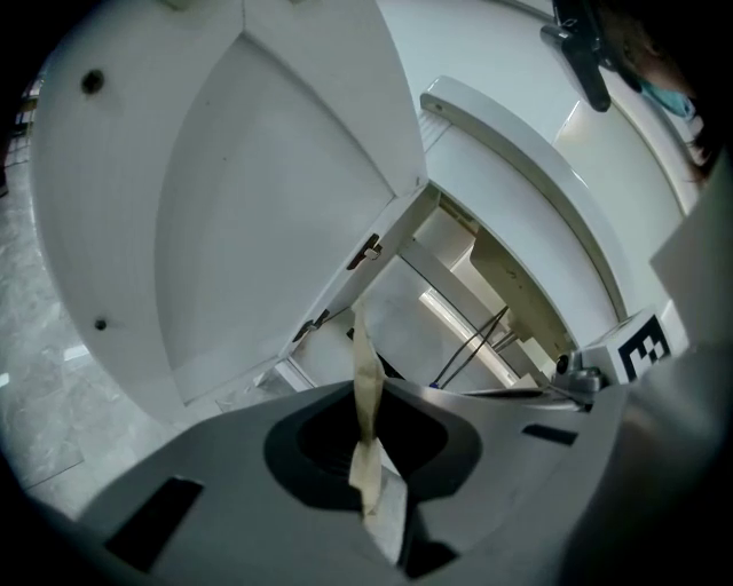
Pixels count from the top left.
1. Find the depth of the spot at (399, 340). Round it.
76 cm.
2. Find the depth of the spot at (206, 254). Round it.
7 cm.
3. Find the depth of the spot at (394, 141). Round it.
10 cm.
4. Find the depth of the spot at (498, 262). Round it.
27 cm.
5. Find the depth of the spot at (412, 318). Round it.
72 cm.
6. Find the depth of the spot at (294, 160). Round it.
7 cm.
